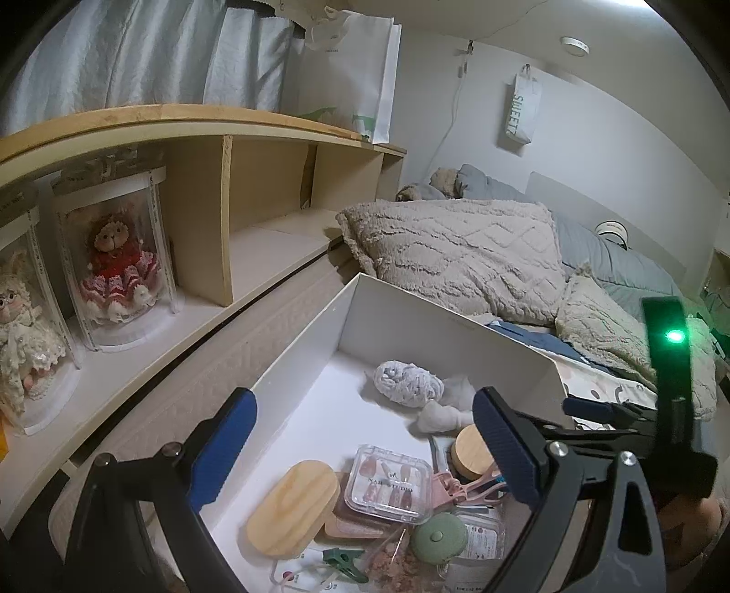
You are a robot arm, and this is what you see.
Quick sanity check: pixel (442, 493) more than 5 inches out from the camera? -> Yes
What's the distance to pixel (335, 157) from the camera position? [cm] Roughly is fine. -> 86 centimetres from the camera.
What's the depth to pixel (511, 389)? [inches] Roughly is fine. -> Pixel (511, 389) sits about 12 inches away.
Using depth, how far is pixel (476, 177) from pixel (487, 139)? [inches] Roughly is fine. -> Estimated: 14 inches.
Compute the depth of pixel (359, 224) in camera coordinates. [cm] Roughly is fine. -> Roughly 59 centimetres.
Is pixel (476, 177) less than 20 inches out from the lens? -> No
